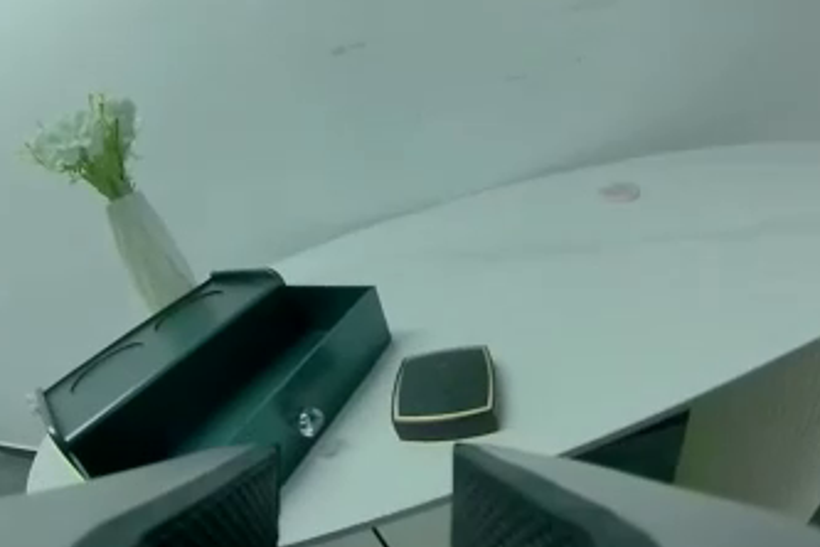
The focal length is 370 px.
For a two-finger grasp, how wide is the compact? Roughly is fine.
=> around 63 millimeters
